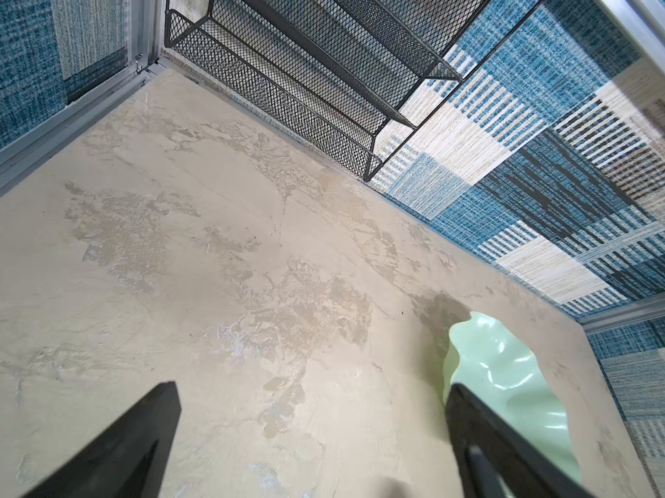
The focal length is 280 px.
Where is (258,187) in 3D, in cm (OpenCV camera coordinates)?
(-11.5, -8.7, 41.3)

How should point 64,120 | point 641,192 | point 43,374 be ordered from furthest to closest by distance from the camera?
point 641,192
point 64,120
point 43,374

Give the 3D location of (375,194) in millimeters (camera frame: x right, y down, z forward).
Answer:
(82, -105, 573)

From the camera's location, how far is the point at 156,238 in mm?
296

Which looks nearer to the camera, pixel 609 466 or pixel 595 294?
pixel 609 466

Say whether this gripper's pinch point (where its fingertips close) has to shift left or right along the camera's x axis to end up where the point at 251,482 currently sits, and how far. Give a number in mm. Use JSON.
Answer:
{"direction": "left", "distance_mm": 64}

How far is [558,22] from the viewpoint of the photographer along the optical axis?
1.278 ft

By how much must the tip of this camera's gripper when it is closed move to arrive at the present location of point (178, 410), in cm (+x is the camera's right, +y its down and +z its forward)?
(-4.6, 0.5, 0.1)

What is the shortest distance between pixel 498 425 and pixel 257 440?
0.26 meters

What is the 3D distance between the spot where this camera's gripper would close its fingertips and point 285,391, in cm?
22.9

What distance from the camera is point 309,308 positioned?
36.3 centimetres

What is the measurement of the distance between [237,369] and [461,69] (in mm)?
505

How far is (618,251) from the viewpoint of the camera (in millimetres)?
660

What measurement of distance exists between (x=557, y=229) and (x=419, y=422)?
0.52 metres

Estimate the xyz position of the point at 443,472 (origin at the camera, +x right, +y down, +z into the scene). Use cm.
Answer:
(13.3, 25.5, 36.1)

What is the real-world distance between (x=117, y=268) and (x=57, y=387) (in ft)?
0.34

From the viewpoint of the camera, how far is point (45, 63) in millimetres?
298

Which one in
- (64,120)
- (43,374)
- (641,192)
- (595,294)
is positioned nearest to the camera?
(43,374)

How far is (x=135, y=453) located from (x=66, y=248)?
272mm

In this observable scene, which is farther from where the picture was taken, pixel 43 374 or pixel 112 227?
pixel 112 227

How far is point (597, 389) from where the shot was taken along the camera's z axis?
2.209 feet

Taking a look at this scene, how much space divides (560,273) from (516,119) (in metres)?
0.43

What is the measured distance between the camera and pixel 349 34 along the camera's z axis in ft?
1.37

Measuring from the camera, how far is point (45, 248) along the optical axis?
0.779ft

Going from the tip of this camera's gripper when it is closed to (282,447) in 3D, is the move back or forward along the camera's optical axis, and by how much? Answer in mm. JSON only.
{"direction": "forward", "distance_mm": 178}

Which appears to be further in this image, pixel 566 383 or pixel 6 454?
pixel 566 383

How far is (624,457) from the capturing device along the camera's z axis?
1.962 feet
